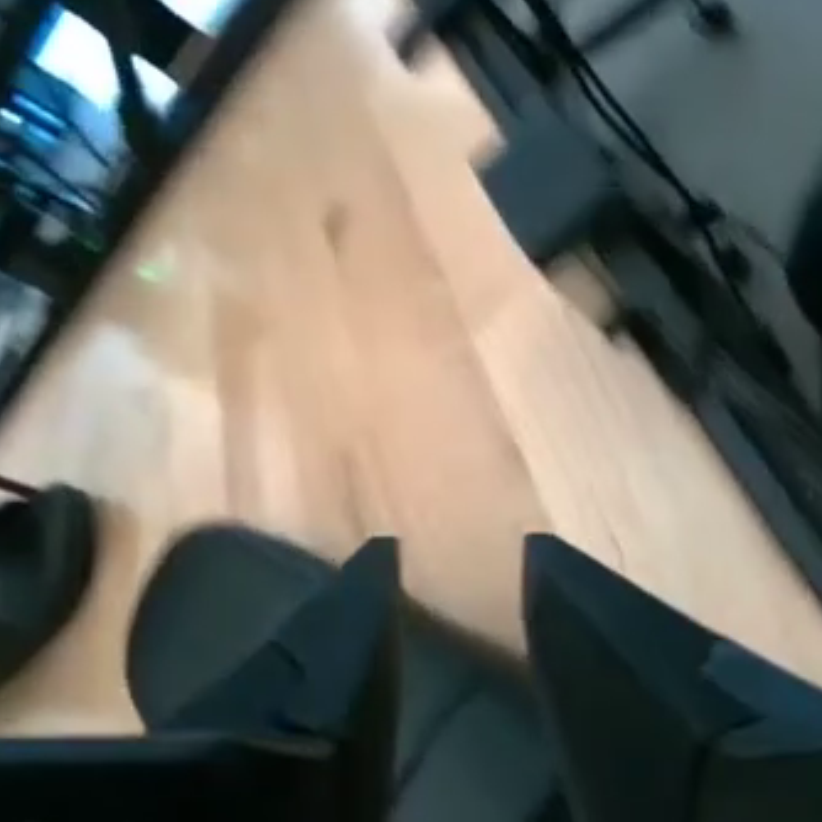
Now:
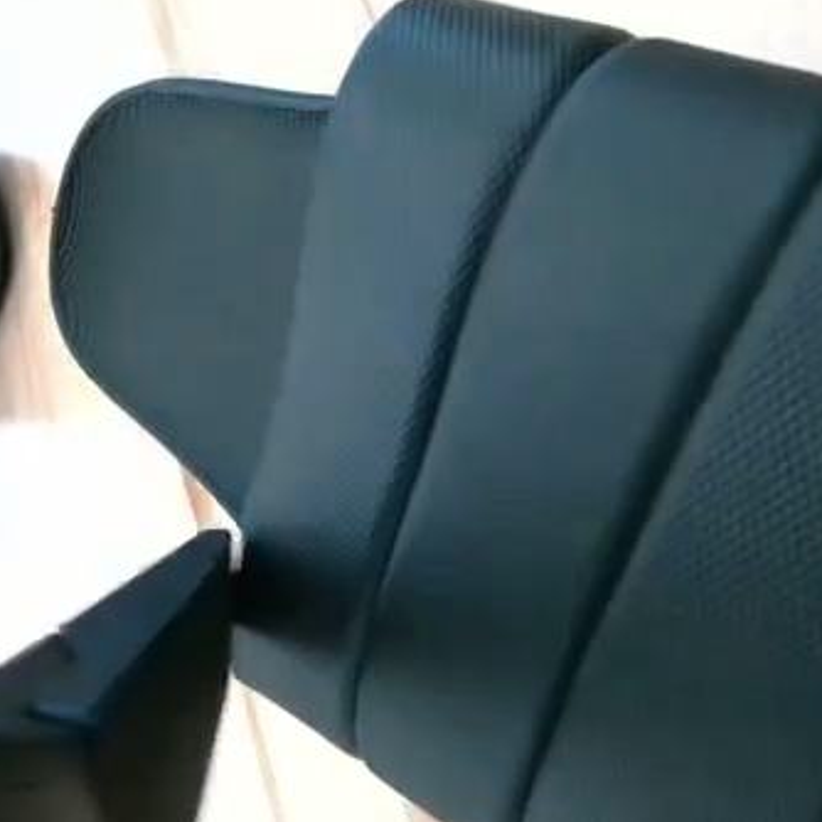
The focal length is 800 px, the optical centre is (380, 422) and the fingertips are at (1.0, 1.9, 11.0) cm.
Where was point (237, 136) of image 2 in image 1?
[275, 587]
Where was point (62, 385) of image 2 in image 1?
[105, 696]
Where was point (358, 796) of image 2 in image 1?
out of view
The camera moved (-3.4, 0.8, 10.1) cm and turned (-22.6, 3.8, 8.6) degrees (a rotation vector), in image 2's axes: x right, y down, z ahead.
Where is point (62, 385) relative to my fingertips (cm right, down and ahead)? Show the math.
In image 1: (105, 696)
Lens distortion: small, but the point shifts too little to triangulate reliably
Estimated depth: about 27.5 cm
Right of the camera = (x - centre x) * depth / focal length = (62 - 380) * 27.5 / 800 = -10.9 cm
Down from the camera = (y - centre y) * depth / focal length = (385 - 422) * 27.5 / 800 = -1.3 cm
Offset = (right, down, depth) - fingertips = (-10.9, -1.3, 27.5) - (1.0, 1.9, 11.0) = (-11.9, -3.2, 16.5) cm
Between the fingers? no
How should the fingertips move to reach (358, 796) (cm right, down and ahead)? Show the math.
In image 1: out of view, so can't triangulate
Estimated depth: about 16.7 cm
Right of the camera = (x - centre x) * depth / focal length = (358 - 380) * 16.7 / 800 = -0.5 cm
Down from the camera = (y - centre y) * depth / focal length = (796 - 422) * 16.7 / 800 = 7.8 cm
Offset = (right, down, depth) - fingertips = (-0.5, 7.8, 16.7) - (1.0, 1.9, 11.0) = (-1.5, 5.9, 5.7) cm
Between the fingers? no
